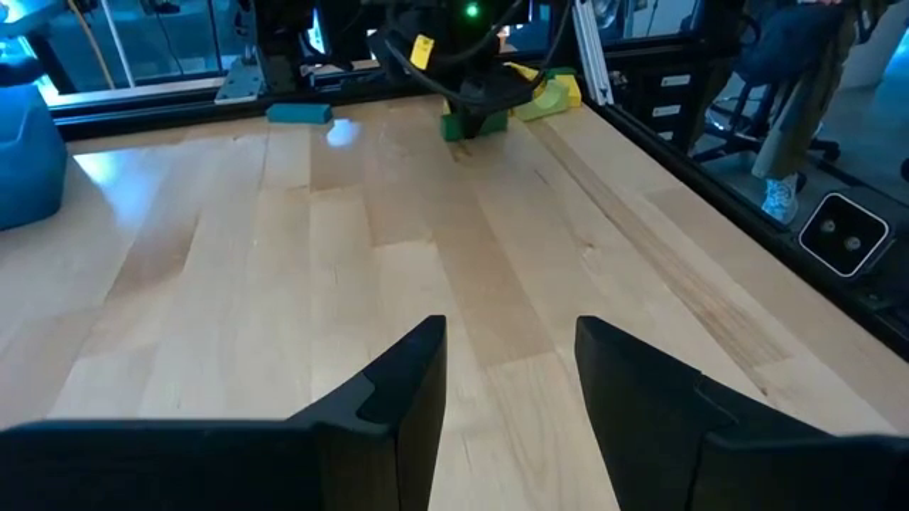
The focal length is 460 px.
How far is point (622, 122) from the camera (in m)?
0.51
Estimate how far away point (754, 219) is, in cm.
36.1
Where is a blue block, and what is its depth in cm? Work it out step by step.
Location: (286, 112)
Opposite edges: (267, 114), (331, 114)
Apparent span = 331 - 267 = 64 px
True span ≈ 7.7 cm
Depth = focal length × true span / apparent span = 460 × 7.7 / 64 = 55.3 cm
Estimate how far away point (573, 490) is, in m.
0.21
